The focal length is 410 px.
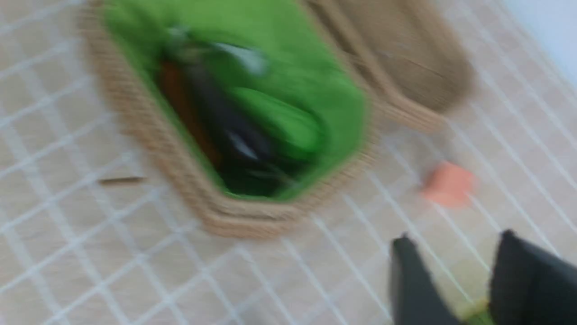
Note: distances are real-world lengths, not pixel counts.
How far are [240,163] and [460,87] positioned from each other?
0.274 metres

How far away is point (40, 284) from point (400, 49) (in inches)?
17.48

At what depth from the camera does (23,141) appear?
1.336 ft

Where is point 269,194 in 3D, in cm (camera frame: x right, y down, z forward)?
(-2.7, 2.4, 39.8)

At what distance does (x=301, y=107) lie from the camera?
15.41 inches

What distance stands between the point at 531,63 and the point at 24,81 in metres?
0.606

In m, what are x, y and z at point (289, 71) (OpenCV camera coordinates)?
(-0.007, -0.093, 0.391)

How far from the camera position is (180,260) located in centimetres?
40.0

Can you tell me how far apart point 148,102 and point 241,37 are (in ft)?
0.364

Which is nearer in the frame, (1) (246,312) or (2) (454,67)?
(1) (246,312)

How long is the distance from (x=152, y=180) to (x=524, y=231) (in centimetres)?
41.5

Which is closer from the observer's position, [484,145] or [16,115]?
[16,115]

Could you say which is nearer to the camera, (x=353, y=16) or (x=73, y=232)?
(x=73, y=232)

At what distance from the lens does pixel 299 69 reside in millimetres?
388

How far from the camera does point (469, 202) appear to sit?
0.470 meters

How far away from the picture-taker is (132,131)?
0.417 metres

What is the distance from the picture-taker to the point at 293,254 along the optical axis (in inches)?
16.57

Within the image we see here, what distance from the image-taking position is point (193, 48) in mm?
414

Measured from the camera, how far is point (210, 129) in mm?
387

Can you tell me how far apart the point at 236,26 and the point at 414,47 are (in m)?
0.213

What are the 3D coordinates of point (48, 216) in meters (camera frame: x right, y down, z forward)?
(-0.237, 0.044, 0.392)
